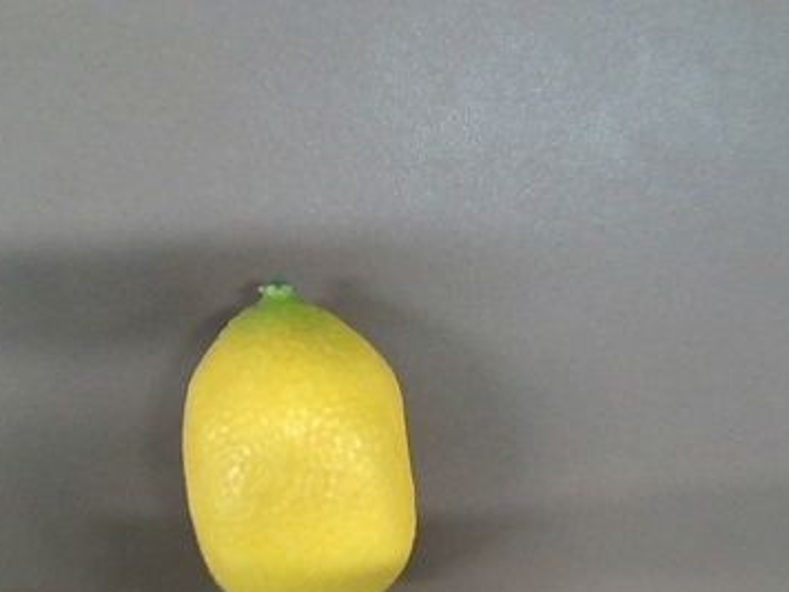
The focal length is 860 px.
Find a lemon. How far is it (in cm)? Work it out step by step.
Location: (298, 460)
Edge pixels: (182, 471), (408, 440)
Size in pixels = √((408 - 182)² + (471 - 440)²) = 228 px
Actual size ≈ 5.8 cm
Distance = focal length × actual size / size in pixels = 860 × 5.8 / 228 = 21.9 cm
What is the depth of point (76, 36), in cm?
23.3
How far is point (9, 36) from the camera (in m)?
0.23
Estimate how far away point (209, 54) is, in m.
0.23
